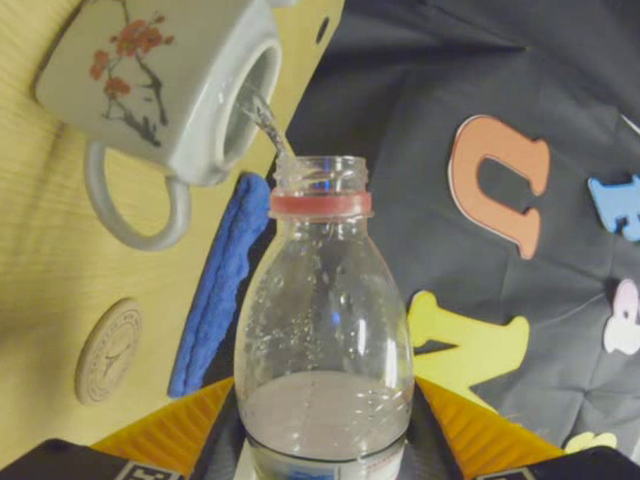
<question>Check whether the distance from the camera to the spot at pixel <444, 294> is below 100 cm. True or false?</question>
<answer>true</answer>
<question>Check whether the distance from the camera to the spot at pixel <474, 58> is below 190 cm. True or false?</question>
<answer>true</answer>
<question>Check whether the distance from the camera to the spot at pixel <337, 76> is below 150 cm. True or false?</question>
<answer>true</answer>
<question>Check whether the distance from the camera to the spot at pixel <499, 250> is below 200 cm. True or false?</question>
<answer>true</answer>
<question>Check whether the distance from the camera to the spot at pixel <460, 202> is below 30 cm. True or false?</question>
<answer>false</answer>
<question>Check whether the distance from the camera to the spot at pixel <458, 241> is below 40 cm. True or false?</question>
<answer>false</answer>
